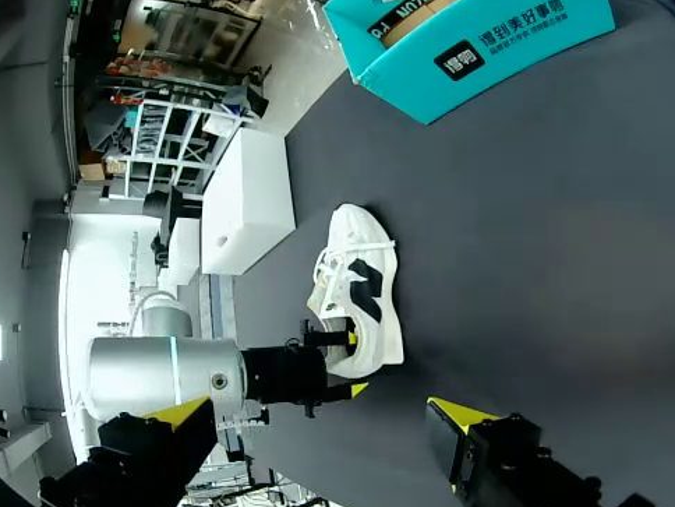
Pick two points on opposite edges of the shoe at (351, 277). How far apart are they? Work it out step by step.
Physical span ≈ 27.8 cm
Edge pixels: (346, 204), (359, 377)
Span in the image = √((359 - 346)² + (377 - 204)²) = 173 px
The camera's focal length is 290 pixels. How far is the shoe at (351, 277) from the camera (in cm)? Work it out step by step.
Distance from the camera = focal length · physical span / span in the image = 290 · 27.8 / 173 = 46.6 cm
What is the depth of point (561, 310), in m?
0.25
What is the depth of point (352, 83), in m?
0.53
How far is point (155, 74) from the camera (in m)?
2.13
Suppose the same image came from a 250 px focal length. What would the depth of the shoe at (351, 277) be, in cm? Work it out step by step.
Distance from the camera = focal length · physical span / span in the image = 250 · 27.8 / 173 = 40.2 cm
